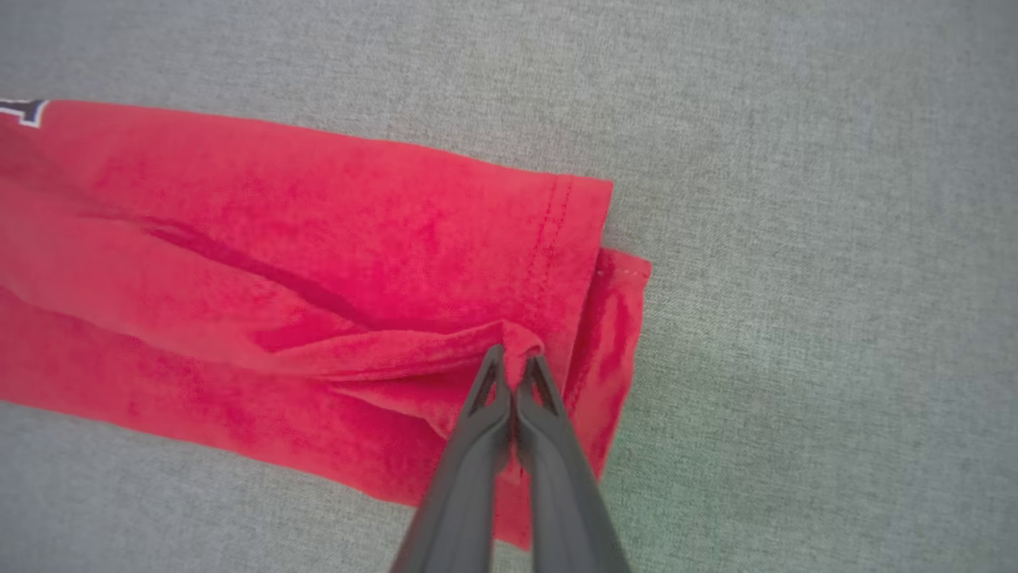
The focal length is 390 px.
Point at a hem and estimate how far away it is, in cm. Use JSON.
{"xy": [557, 239], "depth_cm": 11.3}
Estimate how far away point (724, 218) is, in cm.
13.5
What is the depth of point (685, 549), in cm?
12.0
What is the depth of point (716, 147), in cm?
14.0
